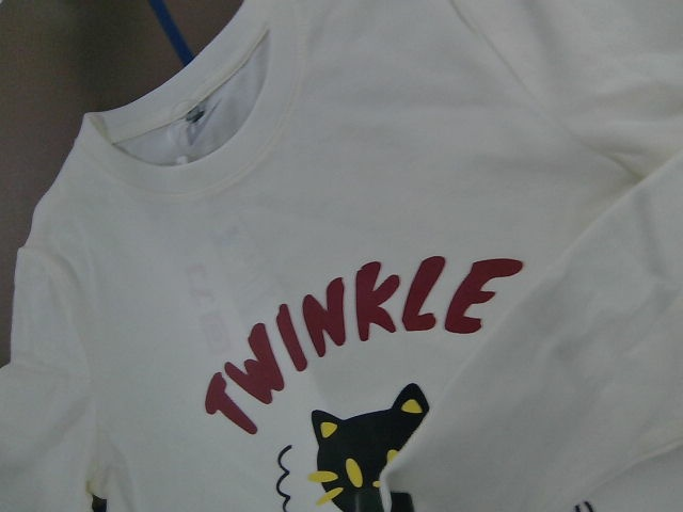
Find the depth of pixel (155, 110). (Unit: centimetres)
36.0 centimetres
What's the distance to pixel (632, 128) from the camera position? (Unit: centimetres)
26.0 centimetres
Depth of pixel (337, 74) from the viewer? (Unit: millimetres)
314 millimetres
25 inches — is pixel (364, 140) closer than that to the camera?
yes
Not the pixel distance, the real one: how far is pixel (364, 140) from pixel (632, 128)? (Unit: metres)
0.148 metres
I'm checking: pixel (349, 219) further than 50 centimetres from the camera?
no
